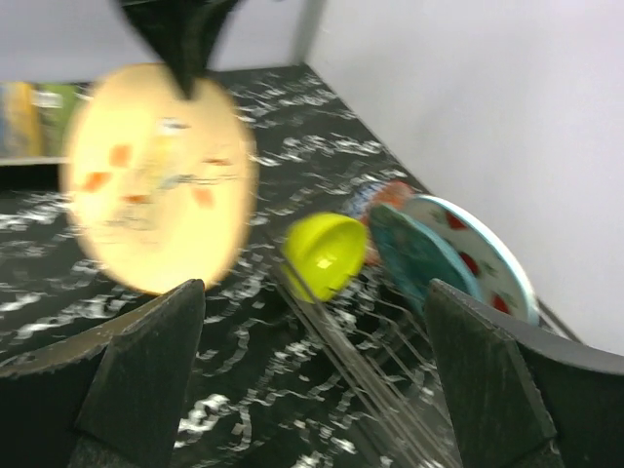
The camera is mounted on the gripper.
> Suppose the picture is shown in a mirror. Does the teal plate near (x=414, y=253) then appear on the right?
no
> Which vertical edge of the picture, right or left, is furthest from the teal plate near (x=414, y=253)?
left
